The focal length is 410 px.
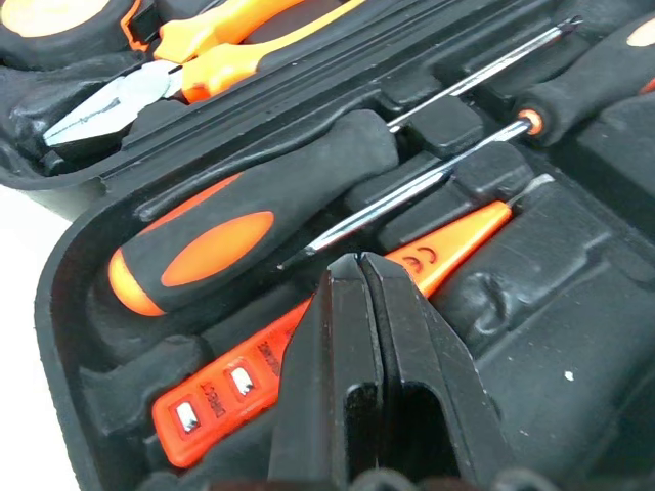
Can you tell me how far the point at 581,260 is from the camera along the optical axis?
0.333ft

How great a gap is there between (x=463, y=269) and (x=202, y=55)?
11.2cm

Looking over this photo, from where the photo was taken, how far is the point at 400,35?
0.453ft

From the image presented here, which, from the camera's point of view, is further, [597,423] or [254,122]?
[254,122]

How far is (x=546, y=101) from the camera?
127 mm

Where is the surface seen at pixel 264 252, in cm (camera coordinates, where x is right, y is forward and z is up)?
(-1.8, 11.5, -0.1)

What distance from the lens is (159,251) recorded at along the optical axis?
107mm

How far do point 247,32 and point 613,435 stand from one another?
0.169 m

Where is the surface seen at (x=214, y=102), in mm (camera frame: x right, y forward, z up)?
(-36, 127, 46)

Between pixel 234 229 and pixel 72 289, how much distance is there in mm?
47

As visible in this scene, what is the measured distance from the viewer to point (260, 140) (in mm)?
126

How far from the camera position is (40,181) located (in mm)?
119

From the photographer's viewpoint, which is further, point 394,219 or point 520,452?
point 394,219

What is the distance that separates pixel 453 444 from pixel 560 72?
0.463ft

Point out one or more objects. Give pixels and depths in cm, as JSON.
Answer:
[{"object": "tester pen", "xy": [257, 374], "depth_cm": 9.6}]

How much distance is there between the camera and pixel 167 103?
131 millimetres

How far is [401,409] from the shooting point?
0.198ft
